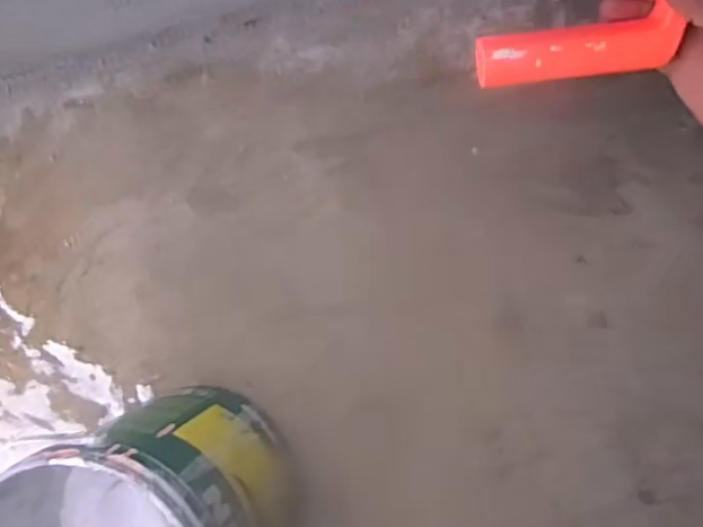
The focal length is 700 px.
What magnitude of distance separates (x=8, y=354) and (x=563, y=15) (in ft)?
1.83

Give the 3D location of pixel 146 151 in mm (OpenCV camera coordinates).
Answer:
(-177, -97, 596)

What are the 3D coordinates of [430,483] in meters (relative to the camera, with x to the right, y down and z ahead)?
(0.065, 0.180, 0.579)

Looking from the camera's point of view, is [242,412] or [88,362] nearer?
[242,412]

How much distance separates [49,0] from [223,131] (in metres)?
0.16

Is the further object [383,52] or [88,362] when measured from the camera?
[88,362]

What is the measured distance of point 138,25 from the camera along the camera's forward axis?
55.2 cm

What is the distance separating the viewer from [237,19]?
1.872ft

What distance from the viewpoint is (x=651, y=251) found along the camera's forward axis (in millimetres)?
547

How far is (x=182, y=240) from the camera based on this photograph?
598mm

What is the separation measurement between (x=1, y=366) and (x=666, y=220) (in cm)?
58.4

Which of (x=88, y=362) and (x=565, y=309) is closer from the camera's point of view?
(x=565, y=309)

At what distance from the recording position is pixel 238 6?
565mm

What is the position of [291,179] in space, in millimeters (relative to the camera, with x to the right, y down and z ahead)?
(-50, -71, 582)

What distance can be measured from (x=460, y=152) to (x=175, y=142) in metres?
0.24

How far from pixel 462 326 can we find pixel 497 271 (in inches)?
2.10

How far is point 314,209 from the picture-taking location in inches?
22.88

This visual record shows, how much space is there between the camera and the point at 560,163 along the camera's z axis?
54.4 centimetres

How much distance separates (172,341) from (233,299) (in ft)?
0.22

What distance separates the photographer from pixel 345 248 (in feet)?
1.90

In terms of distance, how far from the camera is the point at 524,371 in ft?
1.86
